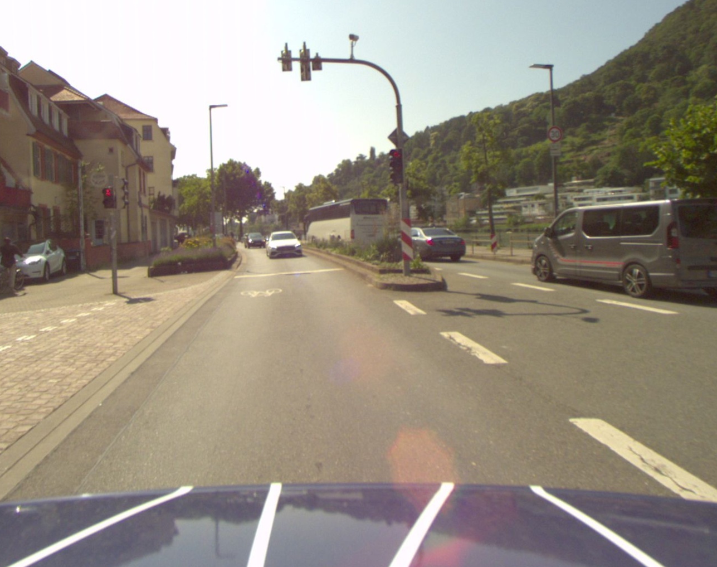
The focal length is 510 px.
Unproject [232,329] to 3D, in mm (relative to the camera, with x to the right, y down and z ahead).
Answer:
(-2198, 765, 8442)

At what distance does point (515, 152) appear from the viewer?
26986 mm

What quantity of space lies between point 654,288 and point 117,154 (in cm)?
3042

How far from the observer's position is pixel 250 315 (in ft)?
31.7

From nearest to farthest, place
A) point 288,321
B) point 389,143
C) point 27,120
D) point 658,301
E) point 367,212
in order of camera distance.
point 288,321, point 658,301, point 389,143, point 27,120, point 367,212

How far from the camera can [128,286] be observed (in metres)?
16.2

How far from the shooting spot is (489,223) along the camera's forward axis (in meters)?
27.9

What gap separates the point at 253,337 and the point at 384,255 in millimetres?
8796

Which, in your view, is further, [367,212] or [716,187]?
[367,212]

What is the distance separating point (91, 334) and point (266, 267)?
14041 millimetres

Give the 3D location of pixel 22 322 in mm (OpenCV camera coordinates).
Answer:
(-6843, 827, 9427)

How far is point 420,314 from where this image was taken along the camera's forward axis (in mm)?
9420

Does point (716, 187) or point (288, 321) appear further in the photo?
point (716, 187)

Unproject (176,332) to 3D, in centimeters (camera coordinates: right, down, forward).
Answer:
(-308, 82, 817)

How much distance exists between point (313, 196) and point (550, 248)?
49.0 meters

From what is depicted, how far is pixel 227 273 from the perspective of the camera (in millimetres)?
19709

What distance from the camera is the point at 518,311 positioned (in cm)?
1001

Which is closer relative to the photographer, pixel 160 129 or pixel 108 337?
pixel 108 337

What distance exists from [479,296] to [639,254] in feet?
10.1

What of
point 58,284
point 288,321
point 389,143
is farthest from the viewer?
point 58,284

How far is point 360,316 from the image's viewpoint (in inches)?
364

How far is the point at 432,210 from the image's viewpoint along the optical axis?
1511 inches

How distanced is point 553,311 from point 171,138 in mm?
62731
